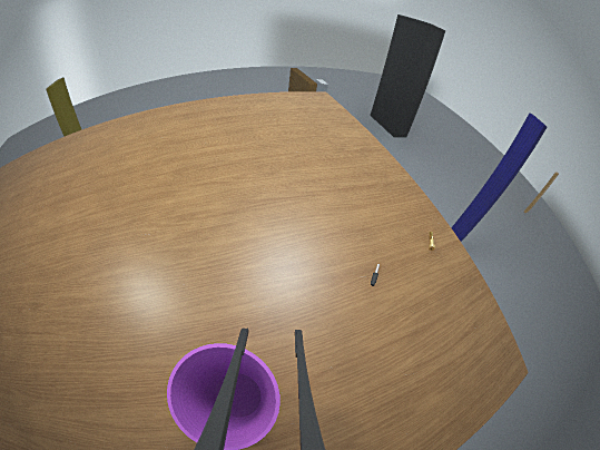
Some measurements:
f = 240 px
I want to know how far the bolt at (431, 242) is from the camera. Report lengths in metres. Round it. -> 0.40
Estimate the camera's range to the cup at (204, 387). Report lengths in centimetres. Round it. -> 19
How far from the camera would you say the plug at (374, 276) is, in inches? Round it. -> 13
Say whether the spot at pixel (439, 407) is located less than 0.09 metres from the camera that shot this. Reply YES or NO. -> NO
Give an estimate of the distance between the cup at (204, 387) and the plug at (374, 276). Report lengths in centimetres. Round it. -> 27
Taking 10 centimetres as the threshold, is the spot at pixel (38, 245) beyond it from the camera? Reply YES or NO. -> YES
